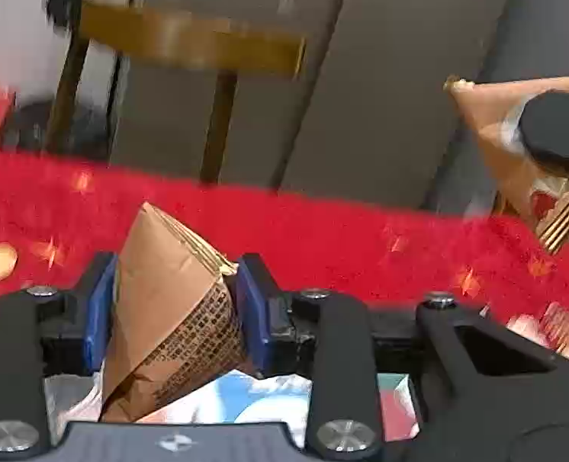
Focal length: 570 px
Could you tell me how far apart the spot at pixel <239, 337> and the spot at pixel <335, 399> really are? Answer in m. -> 0.06
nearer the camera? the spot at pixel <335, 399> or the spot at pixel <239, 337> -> spot at pixel <335, 399>
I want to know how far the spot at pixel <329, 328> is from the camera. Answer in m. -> 0.10
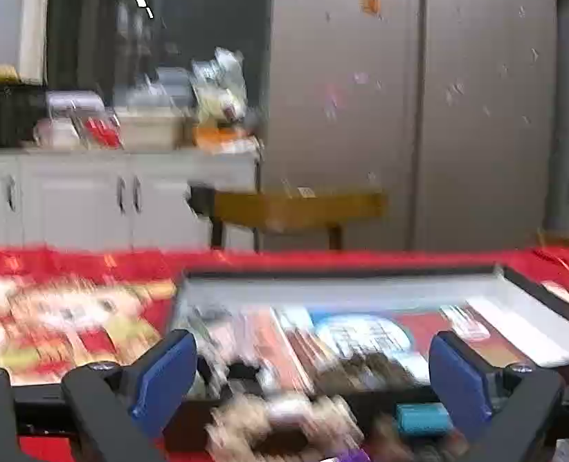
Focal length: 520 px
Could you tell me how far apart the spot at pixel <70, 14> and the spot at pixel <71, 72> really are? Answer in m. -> 0.28
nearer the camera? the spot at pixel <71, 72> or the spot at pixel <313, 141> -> spot at pixel <313, 141>
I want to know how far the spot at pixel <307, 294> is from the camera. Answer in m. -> 0.47
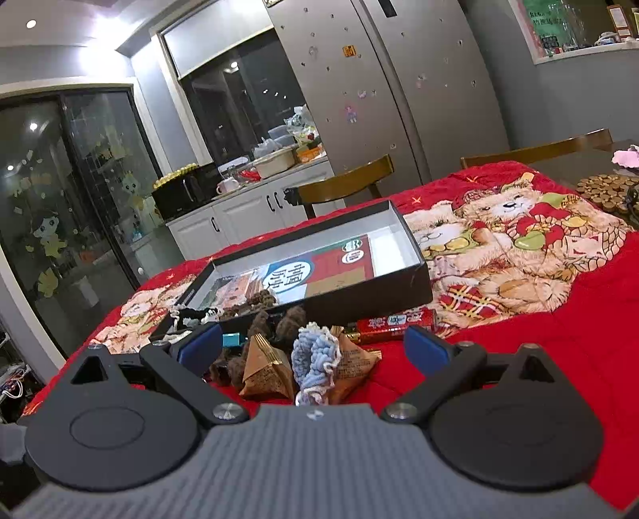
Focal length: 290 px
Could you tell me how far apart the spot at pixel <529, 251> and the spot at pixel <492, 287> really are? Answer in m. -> 0.07
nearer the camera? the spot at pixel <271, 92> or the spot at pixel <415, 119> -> spot at pixel <415, 119>
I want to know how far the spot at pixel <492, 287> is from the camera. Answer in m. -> 0.23
